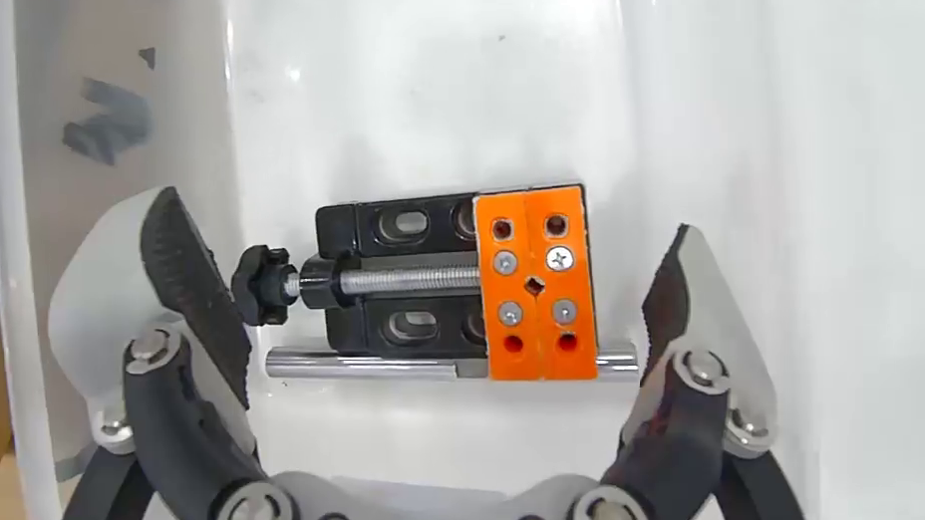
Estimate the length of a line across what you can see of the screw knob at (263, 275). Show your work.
Physical size: about 3.2 cm
Opposite edges: (262, 245), (267, 324)
Size in pixels = sqrt((267 - 262)^2 + (324 - 245)^2) = 79 px
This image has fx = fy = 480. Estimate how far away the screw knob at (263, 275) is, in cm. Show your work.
Depth = focal length * physical size / size in pixels = 480 * 3.2 / 79 = 19.4 cm
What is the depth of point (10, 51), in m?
0.138
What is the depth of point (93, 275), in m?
0.085
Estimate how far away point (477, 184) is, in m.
0.191
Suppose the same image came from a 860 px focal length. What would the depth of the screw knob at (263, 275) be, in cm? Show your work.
Depth = focal length * physical size / size in pixels = 860 * 3.2 / 79 = 34.8 cm
